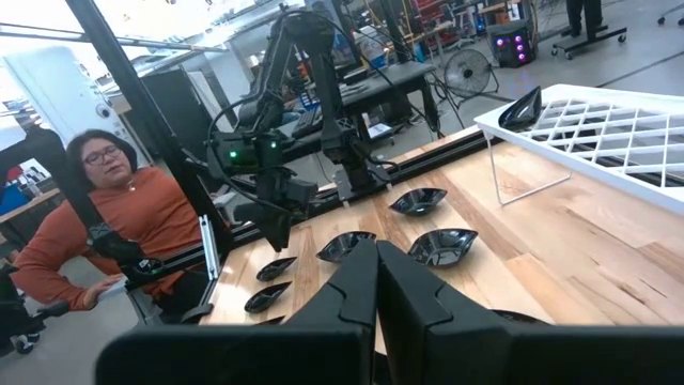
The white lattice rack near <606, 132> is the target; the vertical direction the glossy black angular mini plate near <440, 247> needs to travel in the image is up.
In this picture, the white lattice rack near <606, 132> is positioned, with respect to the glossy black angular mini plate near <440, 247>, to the right.
